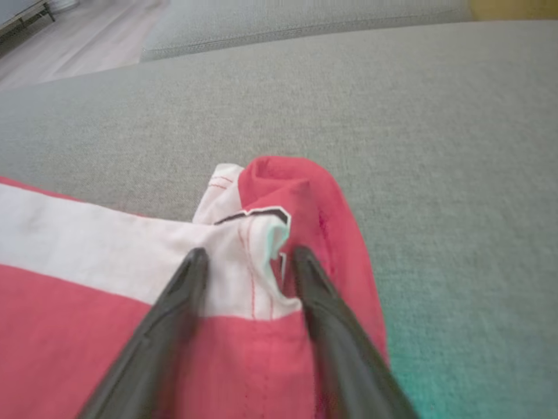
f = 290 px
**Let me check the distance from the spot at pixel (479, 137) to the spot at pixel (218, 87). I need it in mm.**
181 mm

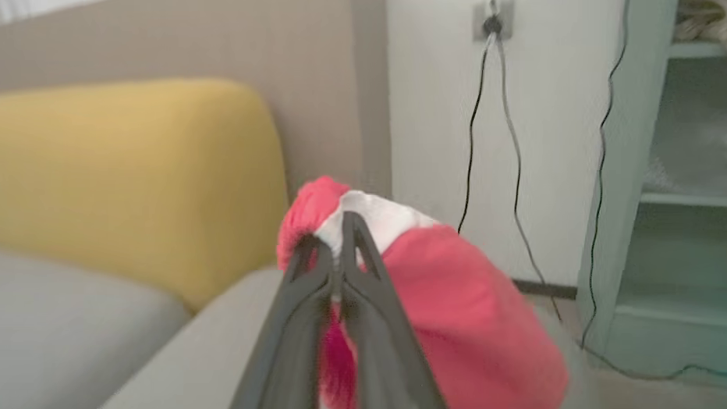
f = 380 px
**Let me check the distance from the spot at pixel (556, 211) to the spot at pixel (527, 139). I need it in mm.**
209 mm

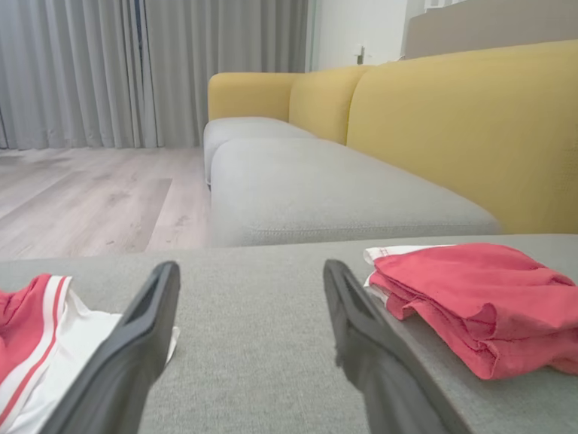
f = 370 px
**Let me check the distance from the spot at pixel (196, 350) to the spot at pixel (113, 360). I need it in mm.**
211 mm

